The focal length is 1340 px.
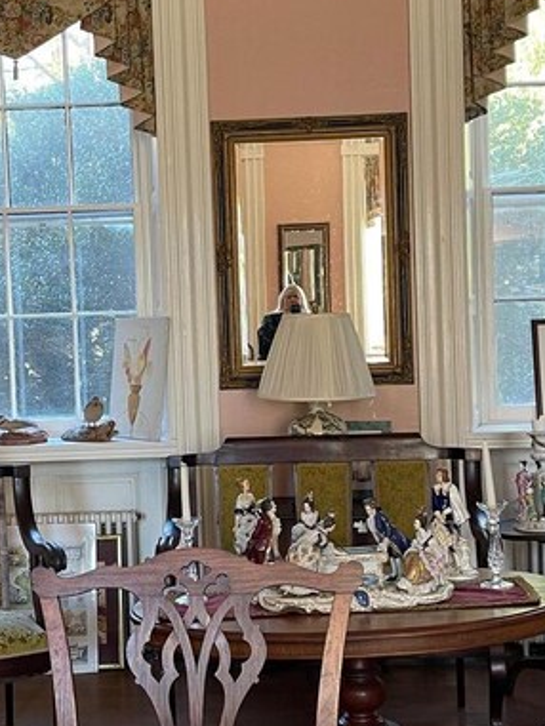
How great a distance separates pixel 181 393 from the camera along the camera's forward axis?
17.9 ft

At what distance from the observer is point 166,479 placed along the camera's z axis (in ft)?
17.5

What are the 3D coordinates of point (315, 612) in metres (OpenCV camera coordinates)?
(0.12, 0.70, 3.75)

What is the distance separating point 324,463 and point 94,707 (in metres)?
1.26

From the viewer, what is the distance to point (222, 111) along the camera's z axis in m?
5.40

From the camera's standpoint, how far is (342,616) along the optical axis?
2287mm

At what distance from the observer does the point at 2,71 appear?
18.8 ft

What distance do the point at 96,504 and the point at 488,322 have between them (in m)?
1.81

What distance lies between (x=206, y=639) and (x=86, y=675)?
3.35 meters

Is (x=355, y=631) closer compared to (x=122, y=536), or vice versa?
(x=355, y=631)

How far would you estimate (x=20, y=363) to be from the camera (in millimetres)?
5768

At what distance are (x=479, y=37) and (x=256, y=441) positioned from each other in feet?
6.05

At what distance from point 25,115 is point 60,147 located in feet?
0.68

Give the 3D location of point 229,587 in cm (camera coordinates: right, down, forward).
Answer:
(-8, 39, 235)

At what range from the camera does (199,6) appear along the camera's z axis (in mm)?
5368

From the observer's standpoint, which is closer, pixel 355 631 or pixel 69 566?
pixel 355 631

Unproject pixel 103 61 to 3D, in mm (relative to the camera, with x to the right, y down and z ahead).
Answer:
(-727, -1298, 5730)

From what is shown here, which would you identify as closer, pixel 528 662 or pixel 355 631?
pixel 355 631

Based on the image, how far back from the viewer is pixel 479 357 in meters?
5.63

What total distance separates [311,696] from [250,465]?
0.91 m

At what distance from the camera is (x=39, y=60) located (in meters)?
5.72
